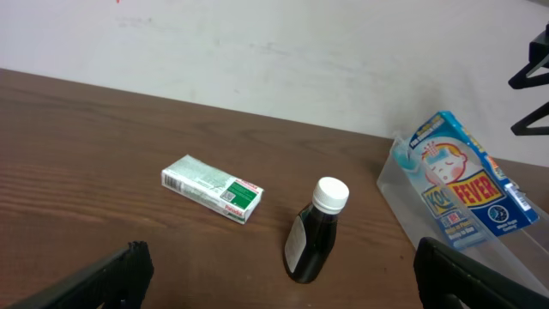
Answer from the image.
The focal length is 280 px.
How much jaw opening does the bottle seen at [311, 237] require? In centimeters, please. It's about 4.2 cm across.
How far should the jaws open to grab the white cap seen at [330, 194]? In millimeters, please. My estimate is 29 mm.
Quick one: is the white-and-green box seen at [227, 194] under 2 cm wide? No
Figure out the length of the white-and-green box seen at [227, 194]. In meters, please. Around 0.121 m long.
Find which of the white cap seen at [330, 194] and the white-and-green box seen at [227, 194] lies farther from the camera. the white-and-green box
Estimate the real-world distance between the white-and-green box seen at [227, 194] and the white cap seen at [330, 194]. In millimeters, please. About 140 mm, straight-line.
